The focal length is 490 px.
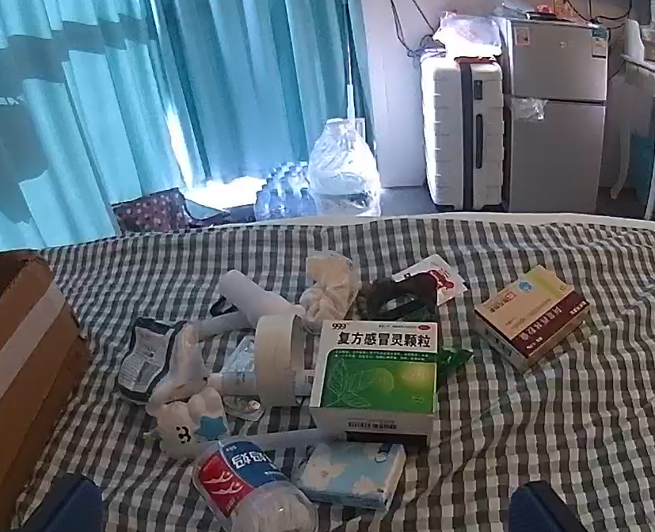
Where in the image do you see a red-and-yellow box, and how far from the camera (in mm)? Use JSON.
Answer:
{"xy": [531, 315], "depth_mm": 442}

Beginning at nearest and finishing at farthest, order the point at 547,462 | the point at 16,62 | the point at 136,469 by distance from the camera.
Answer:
the point at 547,462, the point at 136,469, the point at 16,62

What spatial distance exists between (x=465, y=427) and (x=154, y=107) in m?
2.080

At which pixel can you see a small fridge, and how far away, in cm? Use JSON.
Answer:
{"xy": [554, 117], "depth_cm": 163.7}

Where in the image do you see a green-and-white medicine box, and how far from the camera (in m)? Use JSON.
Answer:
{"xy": [376, 382], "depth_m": 0.339}

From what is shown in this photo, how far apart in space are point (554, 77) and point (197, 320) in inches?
63.79

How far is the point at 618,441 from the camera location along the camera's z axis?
0.344 metres

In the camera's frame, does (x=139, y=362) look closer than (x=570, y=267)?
Yes

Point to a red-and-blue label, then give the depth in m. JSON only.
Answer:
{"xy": [242, 473], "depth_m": 0.301}

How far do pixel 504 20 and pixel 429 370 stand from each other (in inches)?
66.78

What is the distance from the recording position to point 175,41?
6.686ft

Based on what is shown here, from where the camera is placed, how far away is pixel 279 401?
395 millimetres

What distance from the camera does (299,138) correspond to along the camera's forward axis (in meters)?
2.301

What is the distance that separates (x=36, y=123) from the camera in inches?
48.93

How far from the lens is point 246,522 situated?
276 millimetres

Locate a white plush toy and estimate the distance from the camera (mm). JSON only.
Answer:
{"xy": [190, 414], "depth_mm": 391}

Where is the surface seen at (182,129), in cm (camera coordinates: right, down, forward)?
(-68.7, -67.6, 223.3)

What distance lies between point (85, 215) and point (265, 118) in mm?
1062

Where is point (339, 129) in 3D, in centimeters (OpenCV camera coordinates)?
(4.5, -49.7, 172.6)

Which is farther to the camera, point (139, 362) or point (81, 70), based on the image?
point (81, 70)

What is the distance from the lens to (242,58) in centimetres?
210.6

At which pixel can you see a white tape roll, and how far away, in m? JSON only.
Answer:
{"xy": [275, 355], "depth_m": 0.386}

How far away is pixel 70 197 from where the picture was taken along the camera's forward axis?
55.79 inches
